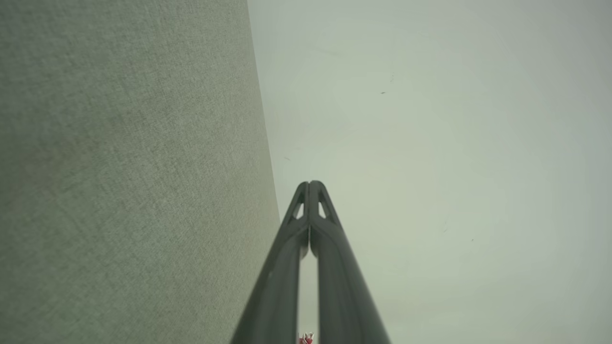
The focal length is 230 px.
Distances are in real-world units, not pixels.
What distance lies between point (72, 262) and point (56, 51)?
113mm

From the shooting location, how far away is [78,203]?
4.91 inches

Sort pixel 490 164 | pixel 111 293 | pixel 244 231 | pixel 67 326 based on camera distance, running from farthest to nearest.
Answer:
pixel 490 164 > pixel 244 231 > pixel 111 293 > pixel 67 326

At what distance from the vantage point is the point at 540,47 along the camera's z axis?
42.6 cm

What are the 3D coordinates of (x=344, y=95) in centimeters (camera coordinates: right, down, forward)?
(8.7, -19.8, 52.5)

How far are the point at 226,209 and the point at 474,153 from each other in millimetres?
561

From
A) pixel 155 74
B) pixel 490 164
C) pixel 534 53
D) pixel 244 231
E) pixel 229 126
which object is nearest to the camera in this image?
pixel 155 74

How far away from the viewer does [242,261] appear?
36.3 centimetres

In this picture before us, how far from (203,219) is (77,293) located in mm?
130

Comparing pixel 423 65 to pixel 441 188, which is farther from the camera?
pixel 441 188

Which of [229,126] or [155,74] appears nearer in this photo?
[155,74]

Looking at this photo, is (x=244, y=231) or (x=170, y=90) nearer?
(x=170, y=90)

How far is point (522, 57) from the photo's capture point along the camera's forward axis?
44.0 cm

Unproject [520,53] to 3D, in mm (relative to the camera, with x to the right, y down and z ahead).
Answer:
(431, -260, 438)

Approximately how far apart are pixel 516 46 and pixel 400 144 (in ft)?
0.944

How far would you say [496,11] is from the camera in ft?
1.359

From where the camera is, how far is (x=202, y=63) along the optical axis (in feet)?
0.837

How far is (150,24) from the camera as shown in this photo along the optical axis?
0.572 ft

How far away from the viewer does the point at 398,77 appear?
19.42 inches

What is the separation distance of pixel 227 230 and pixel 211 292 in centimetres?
7.9

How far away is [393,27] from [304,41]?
0.188 m

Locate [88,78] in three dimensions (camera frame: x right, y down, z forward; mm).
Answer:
(-127, -61, 128)

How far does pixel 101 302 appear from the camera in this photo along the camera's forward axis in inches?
5.44
